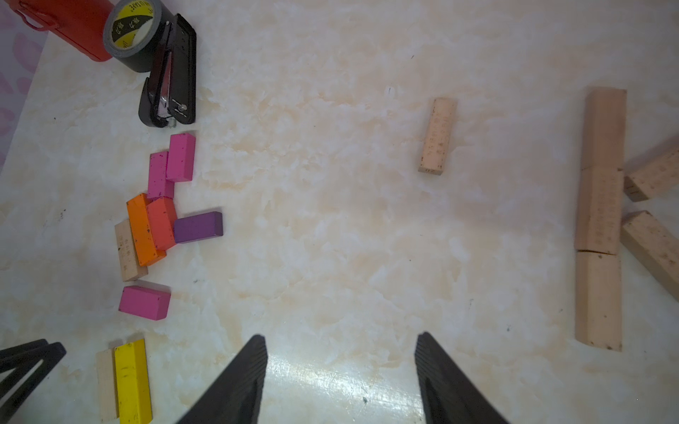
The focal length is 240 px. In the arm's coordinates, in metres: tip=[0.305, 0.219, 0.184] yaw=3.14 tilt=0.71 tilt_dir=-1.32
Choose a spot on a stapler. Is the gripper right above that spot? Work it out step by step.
Stapler: at (170, 73)
Where the gripper would land: (370, 299)
Gap right in the picture ~ -0.263 m
Gap up in the picture ~ 0.274 m
Picture right, in the arm's axes = (cos(yaw), sin(yaw)) = (cos(3.14), sin(3.14)) = (-1.000, 0.002)
Picture up, in the arm's axes = (-sin(yaw), cos(yaw)) = (-0.002, -1.000)
Move = gap right * picture right + gap up * picture up = -0.263 * (-1.000, 0.002) + 0.274 * (-0.002, -1.000) = (0.262, -0.275) m
Target = tip + move = (0.305, 0.219) + (0.262, -0.275) = (0.567, -0.056) m
Length of the move = sqrt(0.262**2 + (-0.275)**2) = 0.380 m
Lined up (within 0.02 m)? 0.380 >= 0.02, so no
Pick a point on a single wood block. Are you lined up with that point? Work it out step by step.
Single wood block: at (437, 135)
Where the gripper would land: (370, 299)
Gap right in the picture ~ 0.078 m
Gap up in the picture ~ 0.162 m
Picture right, in the arm's axes = (cos(yaw), sin(yaw)) = (cos(3.14), sin(3.14)) = (-1.000, 0.002)
Picture up, in the arm's axes = (-sin(yaw), cos(yaw)) = (-0.002, -1.000)
Move = gap right * picture right + gap up * picture up = 0.078 * (-1.000, 0.002) + 0.162 * (-0.002, -1.000) = (-0.078, -0.162) m
Target = tip + move = (0.305, 0.219) + (-0.078, -0.162) = (0.227, 0.057) m
Length of the move = sqrt((-0.078)**2 + (-0.162)**2) = 0.180 m
Lined up (within 0.02 m)? 0.180 >= 0.02, so no
